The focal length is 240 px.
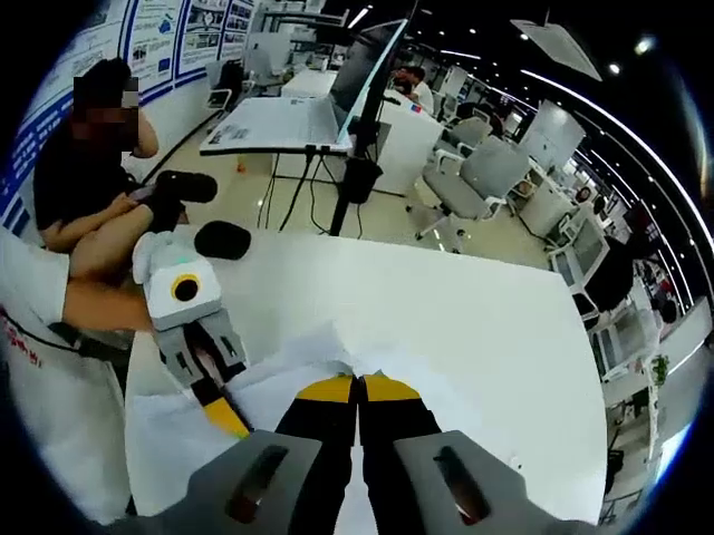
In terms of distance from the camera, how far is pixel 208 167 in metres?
1.681

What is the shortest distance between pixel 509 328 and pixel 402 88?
350.9 cm

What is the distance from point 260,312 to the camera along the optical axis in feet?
0.985

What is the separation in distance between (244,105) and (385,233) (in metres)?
1.333

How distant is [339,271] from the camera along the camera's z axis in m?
0.382

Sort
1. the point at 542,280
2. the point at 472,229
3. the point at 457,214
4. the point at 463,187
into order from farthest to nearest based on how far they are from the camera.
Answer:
the point at 472,229 → the point at 463,187 → the point at 457,214 → the point at 542,280

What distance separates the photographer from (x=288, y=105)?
0.462 metres

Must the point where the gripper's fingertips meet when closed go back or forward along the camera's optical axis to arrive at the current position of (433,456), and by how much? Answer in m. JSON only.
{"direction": "back", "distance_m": 0.071}

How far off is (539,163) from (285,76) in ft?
16.268

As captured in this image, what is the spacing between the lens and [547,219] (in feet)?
7.948

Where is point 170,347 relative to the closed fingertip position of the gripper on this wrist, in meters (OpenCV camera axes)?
(-0.182, 0.015, 0.027)

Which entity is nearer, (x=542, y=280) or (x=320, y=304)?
(x=320, y=304)

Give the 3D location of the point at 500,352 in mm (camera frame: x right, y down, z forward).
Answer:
(273, 158, 370)

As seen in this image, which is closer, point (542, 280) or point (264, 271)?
point (264, 271)

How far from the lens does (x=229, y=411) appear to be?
0.497 feet

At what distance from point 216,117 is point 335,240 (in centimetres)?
339.8

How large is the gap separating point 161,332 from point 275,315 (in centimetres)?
16.3

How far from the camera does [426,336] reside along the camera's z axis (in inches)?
13.86

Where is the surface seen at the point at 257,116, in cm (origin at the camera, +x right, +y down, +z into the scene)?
(-21.4, -33.0, 38.9)

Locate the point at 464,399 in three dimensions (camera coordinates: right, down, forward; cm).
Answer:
(16.7, 20.1, 29.8)

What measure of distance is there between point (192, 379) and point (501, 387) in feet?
1.483

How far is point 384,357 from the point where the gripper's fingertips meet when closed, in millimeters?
198

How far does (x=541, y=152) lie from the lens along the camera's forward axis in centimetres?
329.5

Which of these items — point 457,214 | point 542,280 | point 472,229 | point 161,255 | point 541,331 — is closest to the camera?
point 161,255

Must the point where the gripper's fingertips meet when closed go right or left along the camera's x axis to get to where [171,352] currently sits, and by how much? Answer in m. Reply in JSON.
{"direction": "left", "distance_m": 0.179}

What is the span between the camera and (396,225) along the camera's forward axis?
1754 mm
